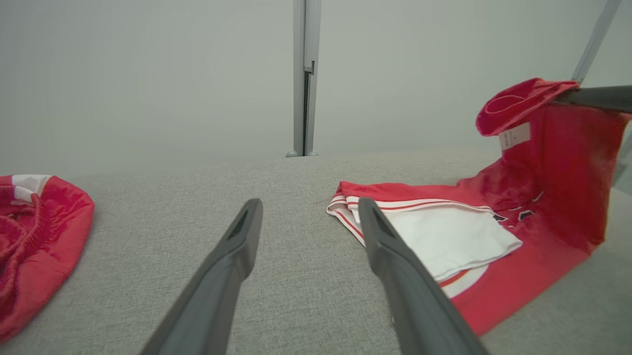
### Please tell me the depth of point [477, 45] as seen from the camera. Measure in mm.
About 710 millimeters

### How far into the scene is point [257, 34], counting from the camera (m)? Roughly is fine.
About 0.59 meters

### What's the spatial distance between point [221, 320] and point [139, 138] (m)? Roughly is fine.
About 0.75 meters

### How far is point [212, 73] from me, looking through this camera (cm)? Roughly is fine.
About 61 centimeters

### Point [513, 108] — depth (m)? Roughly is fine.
About 0.24 meters

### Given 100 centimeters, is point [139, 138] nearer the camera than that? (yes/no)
Yes

